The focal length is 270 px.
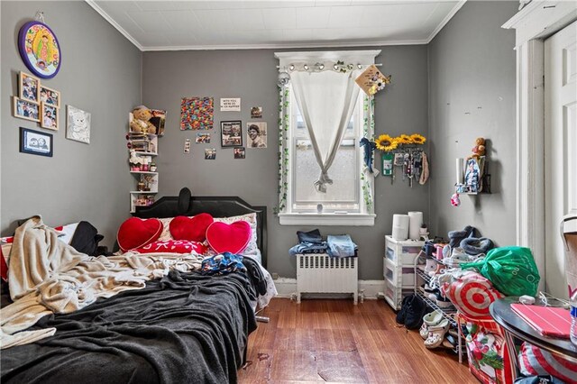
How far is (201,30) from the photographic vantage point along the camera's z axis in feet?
9.30

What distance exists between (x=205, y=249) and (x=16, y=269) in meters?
1.24

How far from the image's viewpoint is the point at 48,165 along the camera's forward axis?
206cm

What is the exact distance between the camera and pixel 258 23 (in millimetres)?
2715

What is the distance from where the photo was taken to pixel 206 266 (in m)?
2.00

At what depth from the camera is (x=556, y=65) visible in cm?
159

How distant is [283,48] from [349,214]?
2058mm

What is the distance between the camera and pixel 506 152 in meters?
1.88

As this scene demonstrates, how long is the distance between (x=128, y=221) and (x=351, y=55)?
9.78 feet

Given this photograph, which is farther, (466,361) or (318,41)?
(318,41)

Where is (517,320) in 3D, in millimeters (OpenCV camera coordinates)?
(845, 473, 1001)

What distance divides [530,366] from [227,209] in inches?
103

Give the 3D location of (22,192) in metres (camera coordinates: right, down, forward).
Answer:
(-1.83, 0.00, 1.87)

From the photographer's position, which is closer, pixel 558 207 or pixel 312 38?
pixel 558 207

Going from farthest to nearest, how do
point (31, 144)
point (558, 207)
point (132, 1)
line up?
1. point (132, 1)
2. point (31, 144)
3. point (558, 207)

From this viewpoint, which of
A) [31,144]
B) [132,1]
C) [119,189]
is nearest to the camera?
[31,144]

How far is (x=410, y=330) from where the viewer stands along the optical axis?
7.78 ft

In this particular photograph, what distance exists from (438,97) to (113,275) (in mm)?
3284

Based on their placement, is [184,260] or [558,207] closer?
[558,207]

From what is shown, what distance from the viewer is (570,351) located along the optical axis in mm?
806

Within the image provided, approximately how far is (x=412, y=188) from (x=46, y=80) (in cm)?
348

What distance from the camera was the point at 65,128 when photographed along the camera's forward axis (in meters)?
2.20

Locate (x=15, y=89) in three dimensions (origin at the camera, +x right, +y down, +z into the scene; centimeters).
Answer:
(-183, -69, 182)
